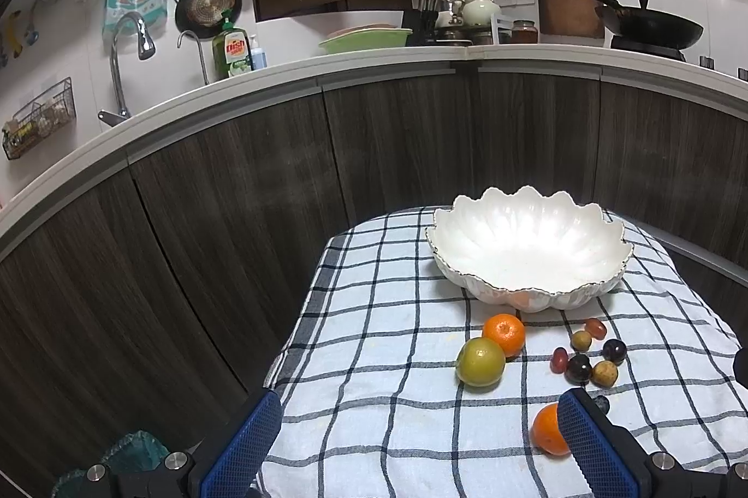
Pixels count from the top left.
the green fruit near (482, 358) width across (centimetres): 4.6
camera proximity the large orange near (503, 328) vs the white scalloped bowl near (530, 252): large orange
